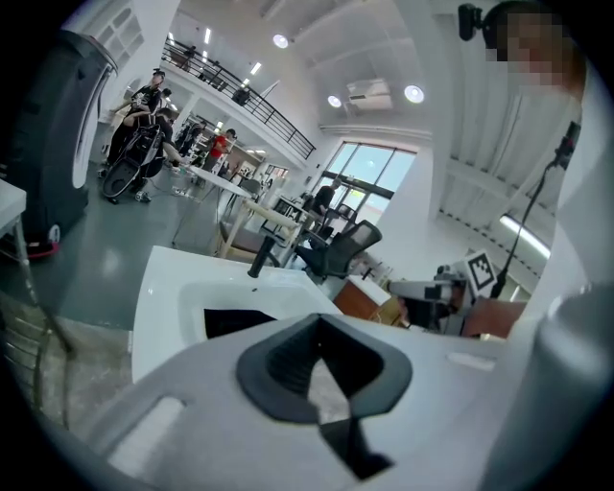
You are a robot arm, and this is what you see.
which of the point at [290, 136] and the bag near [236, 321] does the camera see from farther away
The point at [290, 136].

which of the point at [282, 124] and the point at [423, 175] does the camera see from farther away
The point at [282, 124].

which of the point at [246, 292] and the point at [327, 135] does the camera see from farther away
The point at [327, 135].

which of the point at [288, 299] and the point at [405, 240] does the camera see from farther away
The point at [405, 240].

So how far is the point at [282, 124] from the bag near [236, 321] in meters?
6.65 meters.

